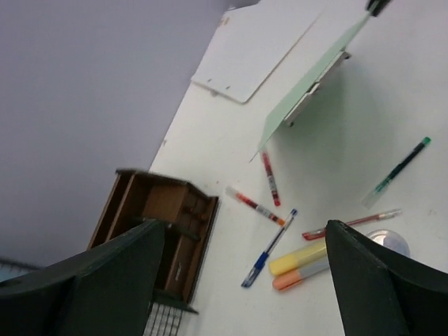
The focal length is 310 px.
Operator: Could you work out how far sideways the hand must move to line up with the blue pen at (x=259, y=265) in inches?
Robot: right 0.5 inches
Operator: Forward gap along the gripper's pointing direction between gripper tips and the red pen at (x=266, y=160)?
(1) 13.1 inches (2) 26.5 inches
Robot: 1
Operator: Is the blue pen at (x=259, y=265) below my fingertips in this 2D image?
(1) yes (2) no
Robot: 1
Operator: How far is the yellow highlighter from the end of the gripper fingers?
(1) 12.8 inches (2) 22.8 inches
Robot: 1
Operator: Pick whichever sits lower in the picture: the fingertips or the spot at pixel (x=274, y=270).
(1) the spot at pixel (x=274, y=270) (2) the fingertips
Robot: 1
